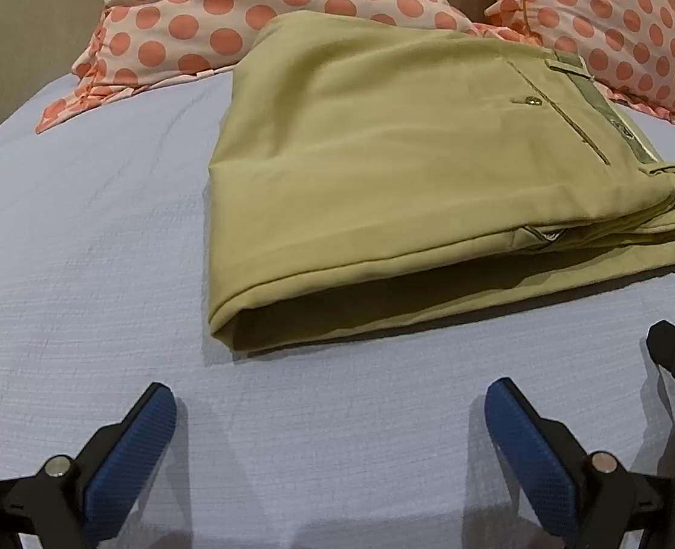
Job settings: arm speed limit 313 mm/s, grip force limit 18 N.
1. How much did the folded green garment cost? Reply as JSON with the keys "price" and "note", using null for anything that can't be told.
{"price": null, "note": "The photo does not show what the garment cost."}
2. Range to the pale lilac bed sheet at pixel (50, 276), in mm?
146mm.
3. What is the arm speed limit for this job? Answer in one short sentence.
The arm speed limit is 313 mm/s.
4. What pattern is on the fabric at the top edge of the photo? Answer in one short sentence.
It has orange polka dots on a paler background.
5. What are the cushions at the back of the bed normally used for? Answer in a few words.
Resting the head on
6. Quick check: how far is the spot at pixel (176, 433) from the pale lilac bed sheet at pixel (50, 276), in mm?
112mm.
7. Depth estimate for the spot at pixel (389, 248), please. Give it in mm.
114mm.
